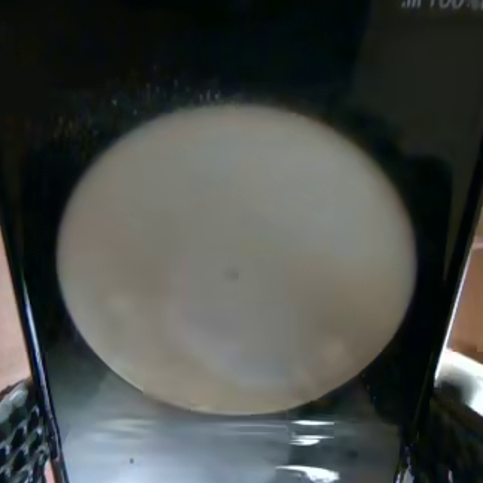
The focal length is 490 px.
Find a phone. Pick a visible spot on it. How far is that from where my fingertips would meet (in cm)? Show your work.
Where the fingertips would meet: at (235, 410), depth ~ 9.5 cm
Phone: at (368, 54), depth ~ 6.3 cm
Ahead = object depth - fingertip depth = 6.3 - 9.5 = -3.2 cm
Right of the fingertips ~ 1.8 cm
Down from the fingertips ~ -5.8 cm
Total distance = sqrt(ahead**2 + right**2 + down**2) = sqrt((-3.2)**2 + 1.8**2 + (-5.8)**2) = 6.9 cm
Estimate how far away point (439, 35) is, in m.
0.06
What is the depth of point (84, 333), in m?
0.08
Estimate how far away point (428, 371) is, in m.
0.09
